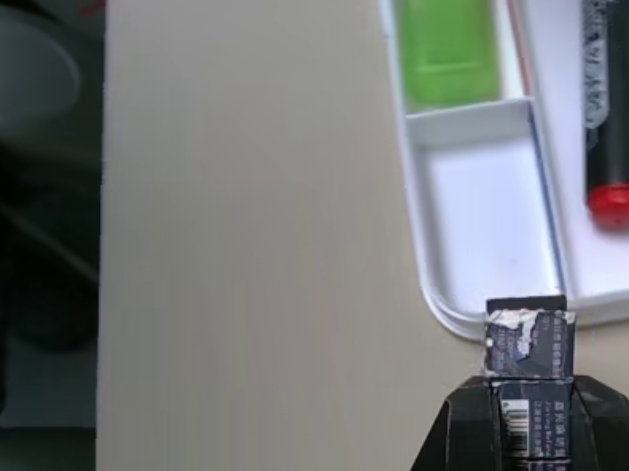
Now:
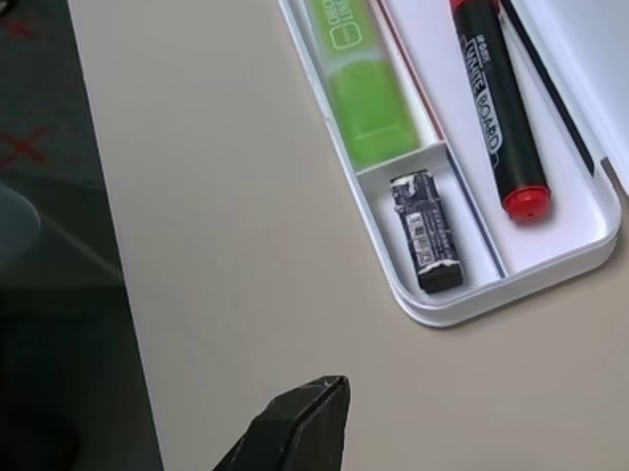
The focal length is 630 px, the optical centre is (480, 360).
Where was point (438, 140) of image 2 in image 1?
[523, 94]
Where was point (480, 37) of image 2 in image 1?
out of view
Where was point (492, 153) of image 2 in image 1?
[589, 127]
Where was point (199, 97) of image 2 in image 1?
out of view
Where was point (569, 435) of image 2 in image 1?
out of view
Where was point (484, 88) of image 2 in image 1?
[600, 38]
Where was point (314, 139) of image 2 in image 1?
[368, 58]
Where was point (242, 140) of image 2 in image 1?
[279, 41]
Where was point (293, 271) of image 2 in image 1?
[307, 224]
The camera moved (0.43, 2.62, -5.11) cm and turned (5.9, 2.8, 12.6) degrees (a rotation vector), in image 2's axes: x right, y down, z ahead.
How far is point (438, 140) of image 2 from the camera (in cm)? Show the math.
Same point in image 1: (523, 94)
Lens distortion: small
Corrected for the turn = (523, 94) rotated by (-5.9, -2.8, -12.6) degrees = (441, 168)
Shift in y = 168 − 140 = 28 px
Pixels from centre = 168 − 360 = -192 px
Depth = (focal length × move down − pixels from centre × move ahead) ÷ shift = (630 × 2.62 − (-192) × (-5.11)) ÷ 28 = (1650.6 − 981.12) ÷ 28 = 669.48 ÷ 28 = 23.9 cm
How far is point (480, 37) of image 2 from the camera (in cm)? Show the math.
Same point in image 1: out of view, so can't triangulate
Estimated depth ≈ 24.1 cm
